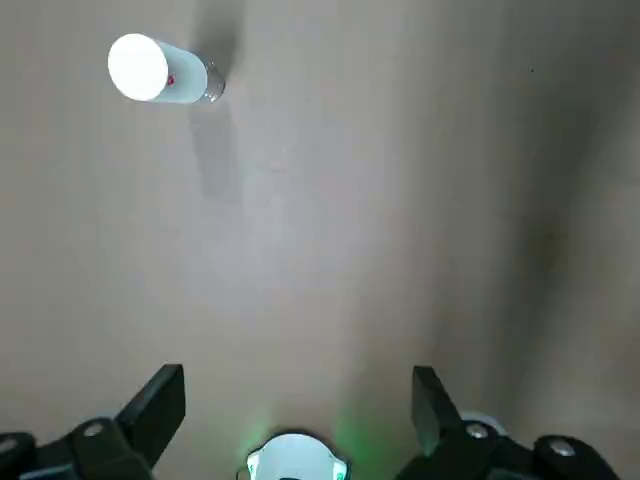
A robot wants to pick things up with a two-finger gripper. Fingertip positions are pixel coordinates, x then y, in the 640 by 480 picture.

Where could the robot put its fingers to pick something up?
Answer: [[150, 110], [156, 29]]

